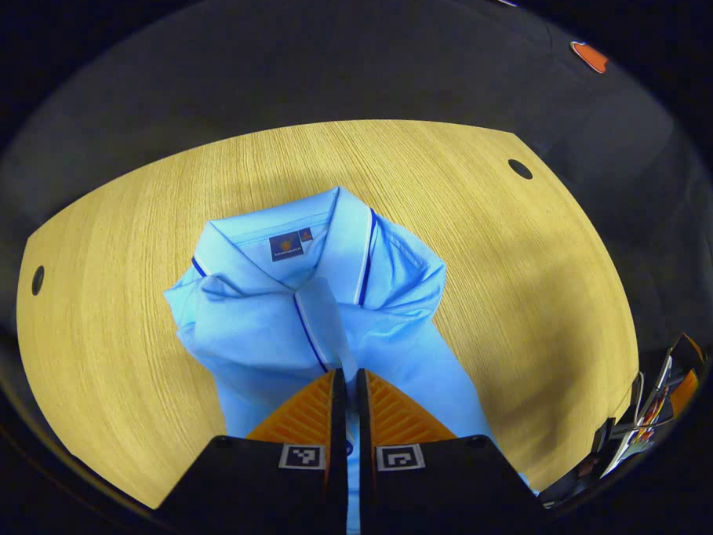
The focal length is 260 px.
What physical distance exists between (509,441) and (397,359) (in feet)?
0.59

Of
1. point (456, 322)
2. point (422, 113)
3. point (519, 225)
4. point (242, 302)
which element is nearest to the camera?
point (242, 302)

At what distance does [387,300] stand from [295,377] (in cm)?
10.2

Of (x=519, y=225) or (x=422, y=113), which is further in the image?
(x=422, y=113)

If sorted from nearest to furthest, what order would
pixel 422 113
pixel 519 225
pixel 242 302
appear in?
pixel 242 302, pixel 519 225, pixel 422 113

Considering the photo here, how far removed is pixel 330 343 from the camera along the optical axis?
16.1cm

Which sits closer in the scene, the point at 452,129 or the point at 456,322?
the point at 456,322

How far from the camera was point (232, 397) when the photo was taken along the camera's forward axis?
155 mm

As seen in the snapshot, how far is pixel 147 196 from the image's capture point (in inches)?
9.21

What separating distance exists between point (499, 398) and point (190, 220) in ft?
1.27

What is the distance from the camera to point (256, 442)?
64mm

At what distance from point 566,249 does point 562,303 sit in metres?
0.12

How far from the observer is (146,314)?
0.18 m

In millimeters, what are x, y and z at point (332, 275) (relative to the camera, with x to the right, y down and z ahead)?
(-20, 8, 204)

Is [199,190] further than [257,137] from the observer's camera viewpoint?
No

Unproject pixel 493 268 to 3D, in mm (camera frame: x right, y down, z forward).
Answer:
(153, 0, 250)

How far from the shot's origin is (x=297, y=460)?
5.7cm

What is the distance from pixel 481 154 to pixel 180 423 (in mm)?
570

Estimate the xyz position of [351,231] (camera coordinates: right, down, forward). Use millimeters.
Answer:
(-4, -38, 225)

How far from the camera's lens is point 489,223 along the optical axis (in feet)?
0.92

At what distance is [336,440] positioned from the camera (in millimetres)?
74

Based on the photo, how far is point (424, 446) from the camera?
2.47 inches

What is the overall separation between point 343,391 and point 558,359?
0.28m
